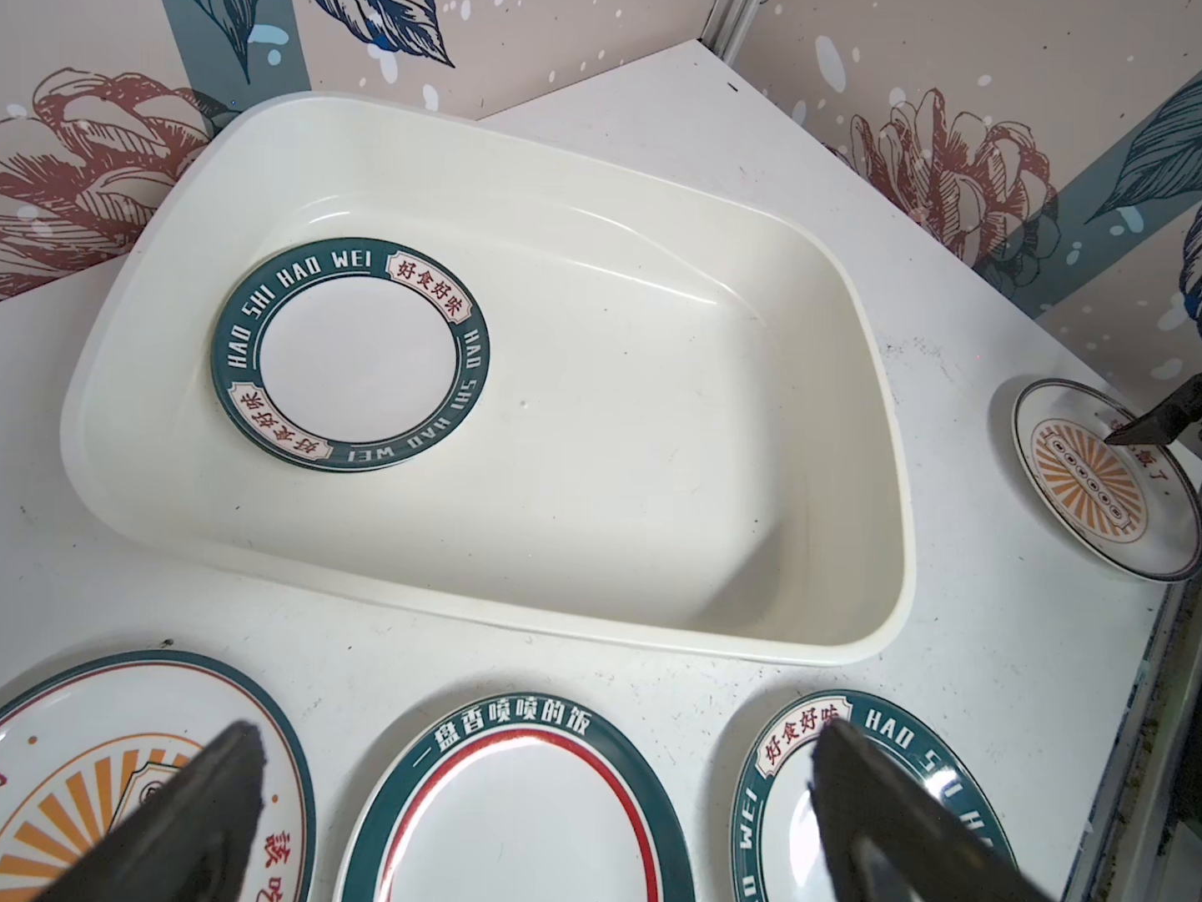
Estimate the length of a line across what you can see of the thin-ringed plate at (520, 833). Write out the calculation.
True size ~ 16.4 cm
Edge pixels: (363, 814), (674, 814)
Size in the image = 674 - 363 = 311 px
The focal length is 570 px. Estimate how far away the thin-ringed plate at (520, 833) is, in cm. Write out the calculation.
Distance from the camera = focal length * true size / size in the image = 570 * 16.4 / 311 = 30.1 cm
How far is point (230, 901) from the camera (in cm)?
8.4
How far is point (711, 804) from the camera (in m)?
0.328
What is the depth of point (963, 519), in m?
0.459
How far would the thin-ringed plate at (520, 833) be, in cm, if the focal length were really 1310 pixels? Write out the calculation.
Distance from the camera = focal length * true size / size in the image = 1310 * 16.4 / 311 = 69.1 cm
